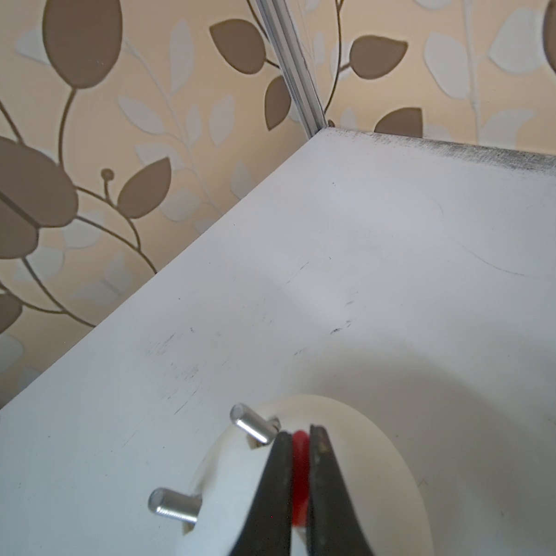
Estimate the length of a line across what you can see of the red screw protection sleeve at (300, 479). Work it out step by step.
Real size ≈ 2.4 cm
Edges: (300, 527), (301, 430)
Size in pixels = √((301 − 300)² + (527 − 430)²) = 97 px
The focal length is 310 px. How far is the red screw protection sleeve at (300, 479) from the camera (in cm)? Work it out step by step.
Distance = focal length × real size ÷ size in pixels = 310 × 2.4 ÷ 97 = 7.7 cm
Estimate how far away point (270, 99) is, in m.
0.576
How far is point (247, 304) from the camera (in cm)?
36.4
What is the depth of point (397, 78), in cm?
42.4
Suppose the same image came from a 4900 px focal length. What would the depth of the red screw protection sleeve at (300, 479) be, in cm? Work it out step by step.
Distance = focal length × real size ÷ size in pixels = 4900 × 2.4 ÷ 97 = 121.2 cm
